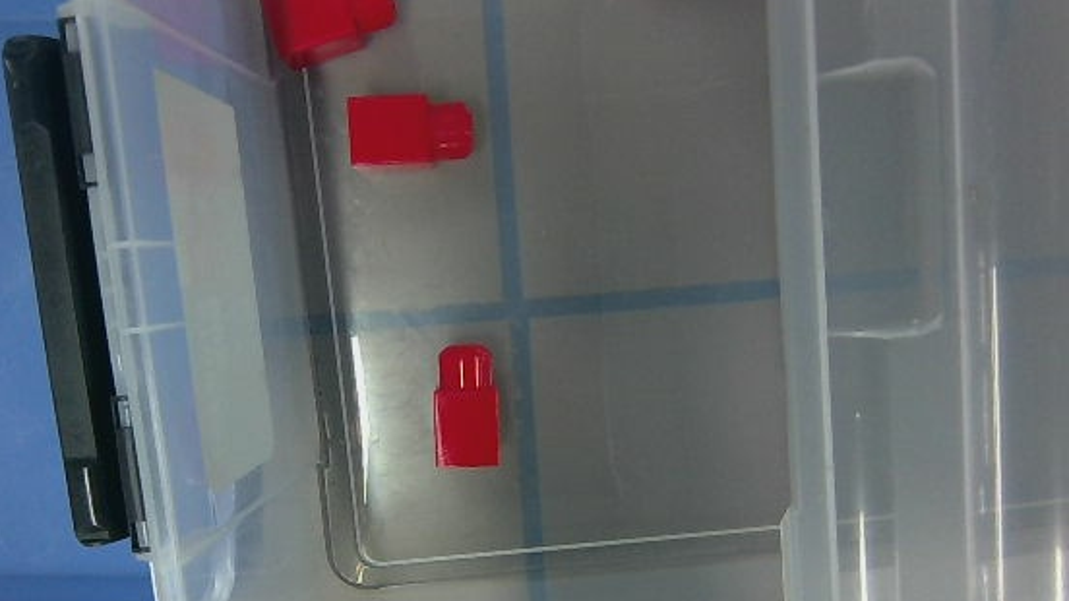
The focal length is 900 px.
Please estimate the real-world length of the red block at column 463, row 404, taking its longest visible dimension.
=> About 2 inches.
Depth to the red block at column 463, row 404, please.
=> About 17 inches.
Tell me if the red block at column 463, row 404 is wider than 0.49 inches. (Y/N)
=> Y.
